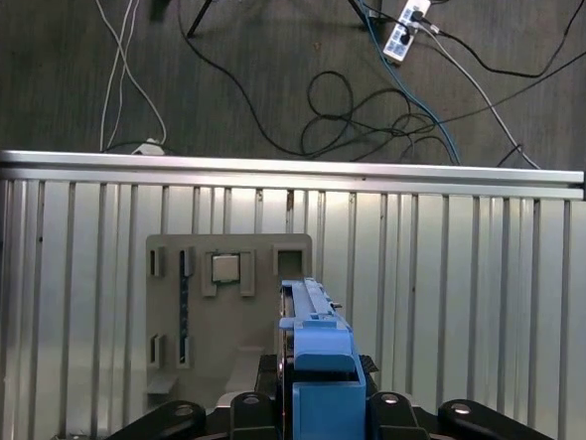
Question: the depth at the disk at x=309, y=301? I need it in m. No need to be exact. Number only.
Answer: 0.18

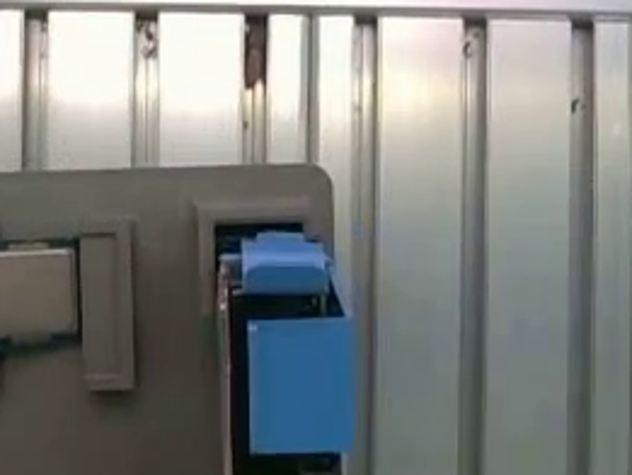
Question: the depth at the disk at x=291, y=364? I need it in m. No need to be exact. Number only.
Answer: 0.19

